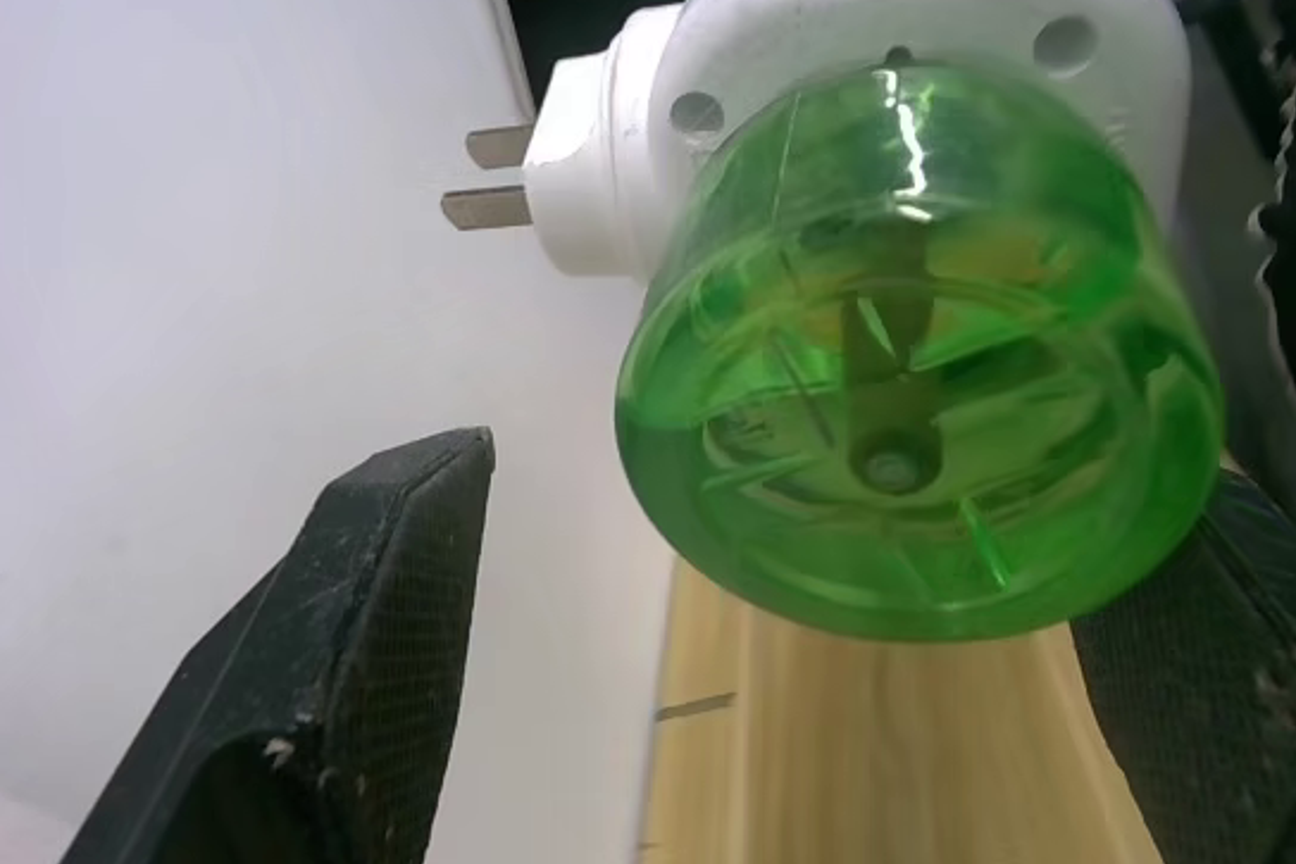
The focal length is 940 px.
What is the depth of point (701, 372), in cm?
6.8
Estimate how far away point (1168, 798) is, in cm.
7.3
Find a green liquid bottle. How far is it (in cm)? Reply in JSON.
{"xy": [920, 393], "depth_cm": 6.6}
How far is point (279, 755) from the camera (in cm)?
5.7
